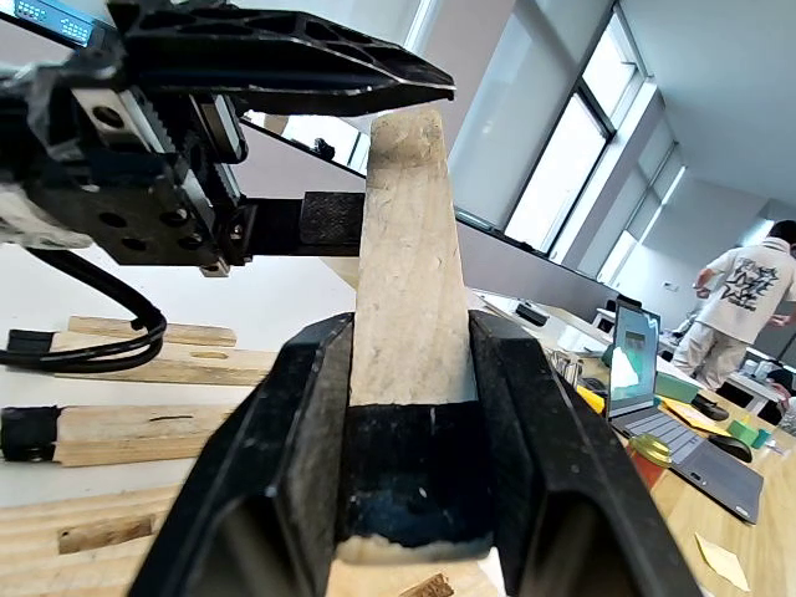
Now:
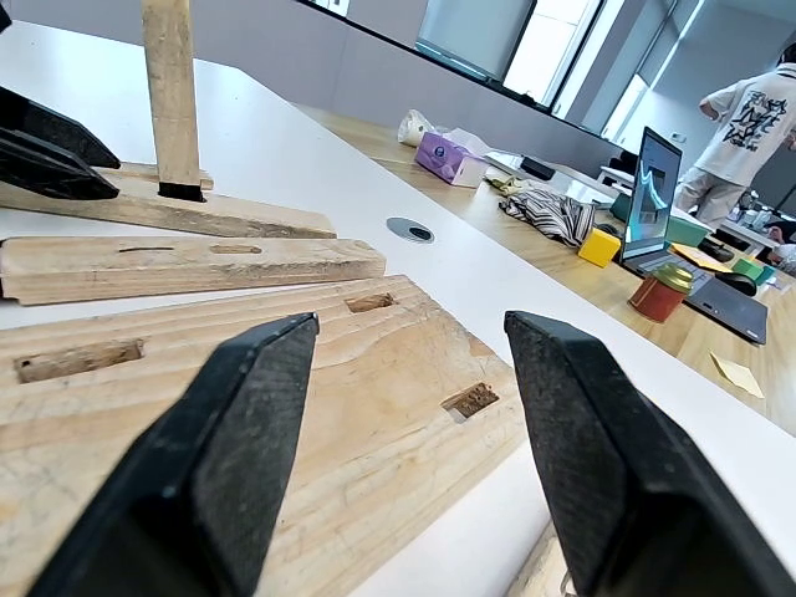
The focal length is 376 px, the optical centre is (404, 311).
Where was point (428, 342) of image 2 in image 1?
hidden
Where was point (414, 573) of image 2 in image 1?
out of view
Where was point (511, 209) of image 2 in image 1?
hidden
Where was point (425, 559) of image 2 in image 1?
out of view
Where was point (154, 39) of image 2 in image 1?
moved
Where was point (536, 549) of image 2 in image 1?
out of view
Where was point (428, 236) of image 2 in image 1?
hidden
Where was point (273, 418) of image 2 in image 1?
on the gripper
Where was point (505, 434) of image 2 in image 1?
out of view
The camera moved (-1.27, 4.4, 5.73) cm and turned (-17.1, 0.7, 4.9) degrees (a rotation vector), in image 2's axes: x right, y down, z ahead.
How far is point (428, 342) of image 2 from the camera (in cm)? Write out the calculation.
In image 1: hidden, so can't triangulate
Estimated depth ≈ 22.9 cm
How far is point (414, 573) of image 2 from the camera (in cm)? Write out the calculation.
In image 1: out of view, so can't triangulate
Estimated depth ≈ 14.5 cm
